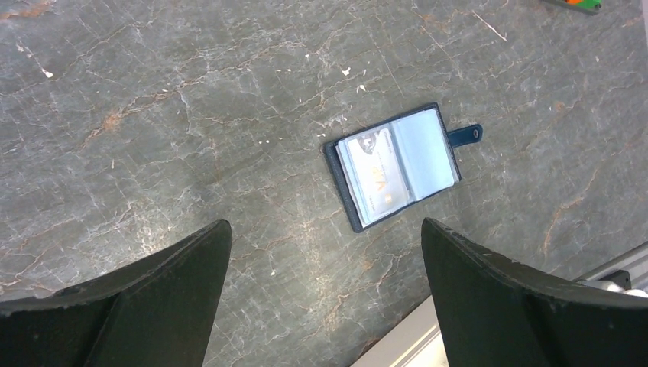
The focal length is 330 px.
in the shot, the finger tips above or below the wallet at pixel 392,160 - below
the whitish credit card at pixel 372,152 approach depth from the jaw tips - 17.5 centimeters
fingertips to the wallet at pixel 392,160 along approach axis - 17.5 centimeters
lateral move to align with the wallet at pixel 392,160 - 7.4 centimeters to the right
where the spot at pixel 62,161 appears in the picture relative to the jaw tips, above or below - above
